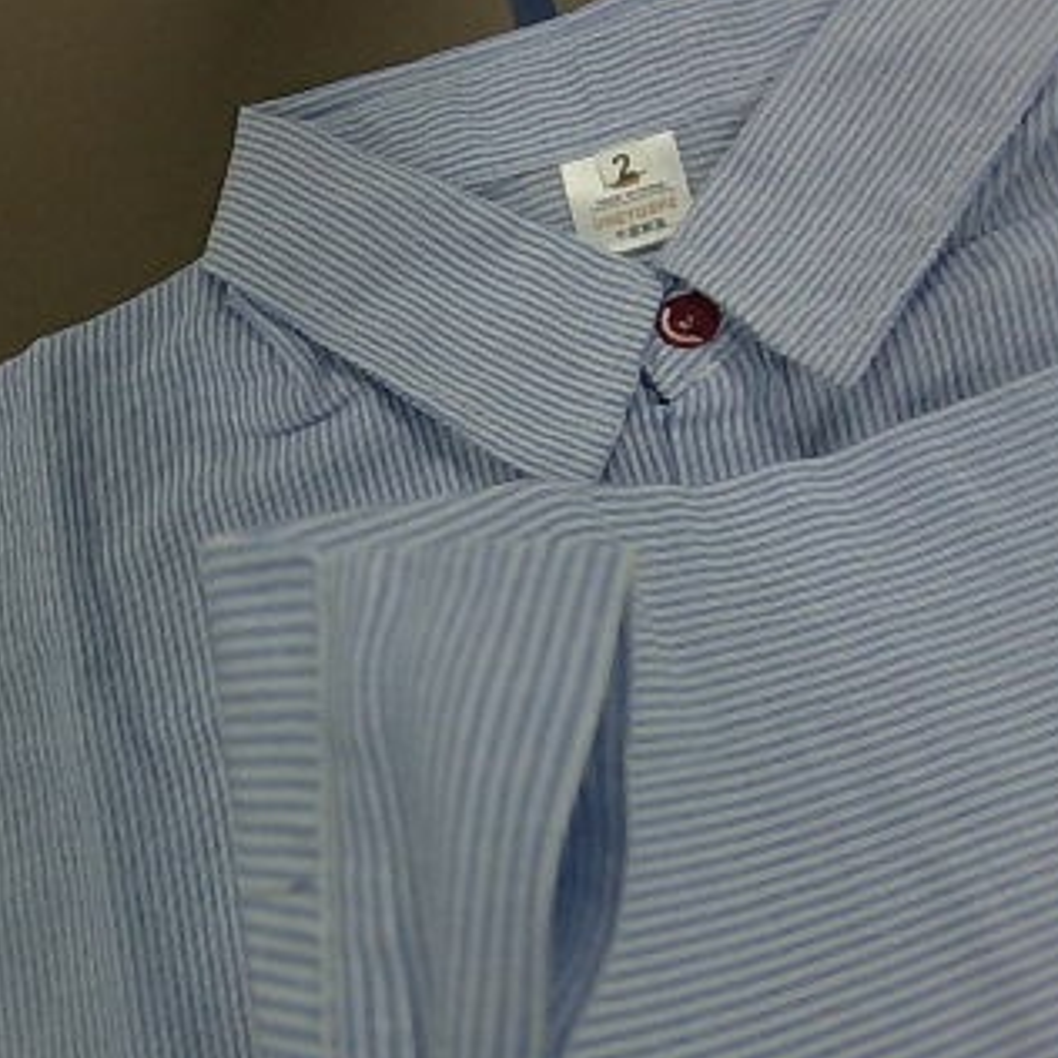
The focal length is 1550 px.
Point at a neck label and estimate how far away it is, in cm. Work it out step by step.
Position in the image: (627, 189)
Endpoints: (569, 216), (687, 180)
Span in pixels = sqrt((687 - 569)^2 + (216 - 180)^2) = 123 px
Real span ≈ 2.7 cm
Distance = focal length * real span / span in pixels = 1550 * 2.7 / 123 = 34.0 cm
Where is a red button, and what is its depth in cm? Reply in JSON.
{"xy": [691, 323], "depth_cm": 32.8}
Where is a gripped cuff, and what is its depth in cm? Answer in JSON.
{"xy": [440, 698], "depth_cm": 18.0}
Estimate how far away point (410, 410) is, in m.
0.34
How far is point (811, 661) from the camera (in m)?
0.30
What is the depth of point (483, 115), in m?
0.36
